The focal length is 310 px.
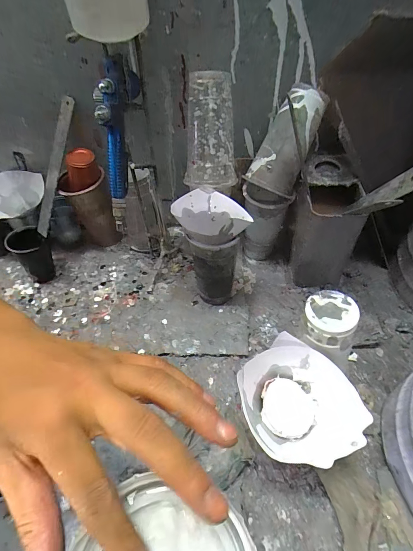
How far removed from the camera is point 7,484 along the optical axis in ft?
0.55

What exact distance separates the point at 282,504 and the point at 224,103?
55.6 cm

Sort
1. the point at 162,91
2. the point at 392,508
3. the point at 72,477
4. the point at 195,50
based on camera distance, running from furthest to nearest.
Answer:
the point at 162,91, the point at 195,50, the point at 392,508, the point at 72,477

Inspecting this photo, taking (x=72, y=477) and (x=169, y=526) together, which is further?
(x=169, y=526)

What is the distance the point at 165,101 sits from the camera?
20.79 inches

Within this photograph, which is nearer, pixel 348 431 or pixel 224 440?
pixel 224 440

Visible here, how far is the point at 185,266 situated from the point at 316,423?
37.6 centimetres

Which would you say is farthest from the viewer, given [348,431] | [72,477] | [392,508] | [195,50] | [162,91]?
[162,91]

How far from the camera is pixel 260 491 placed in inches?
15.96

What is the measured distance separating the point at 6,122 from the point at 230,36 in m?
0.40

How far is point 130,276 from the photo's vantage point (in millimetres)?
619

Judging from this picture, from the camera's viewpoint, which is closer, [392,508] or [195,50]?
[392,508]

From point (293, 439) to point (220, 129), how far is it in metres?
0.43

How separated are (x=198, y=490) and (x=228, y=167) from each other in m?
0.45

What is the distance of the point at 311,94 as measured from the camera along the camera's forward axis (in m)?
0.46

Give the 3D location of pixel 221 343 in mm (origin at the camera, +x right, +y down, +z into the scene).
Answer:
(26, 116, 523)

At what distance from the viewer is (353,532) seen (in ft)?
1.14

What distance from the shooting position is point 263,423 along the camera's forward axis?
34.7cm

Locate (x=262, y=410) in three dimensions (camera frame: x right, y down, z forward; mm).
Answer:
(64, 155, 354)

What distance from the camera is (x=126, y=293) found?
592mm

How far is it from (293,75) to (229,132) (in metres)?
0.14

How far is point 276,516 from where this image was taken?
389 mm

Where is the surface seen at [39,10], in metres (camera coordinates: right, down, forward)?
(-0.204, -0.323, 0.376)
